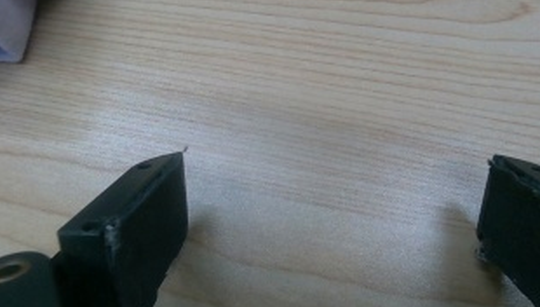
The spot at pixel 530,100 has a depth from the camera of 116 mm.
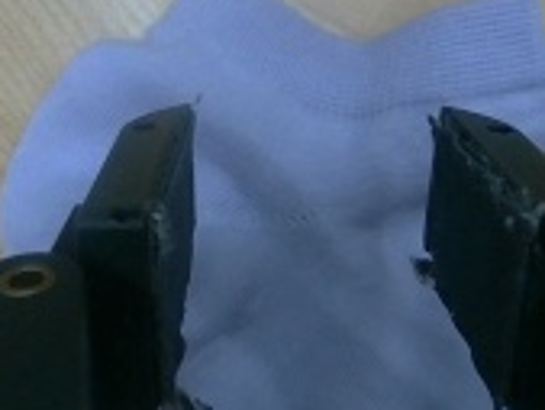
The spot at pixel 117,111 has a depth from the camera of 115 mm.
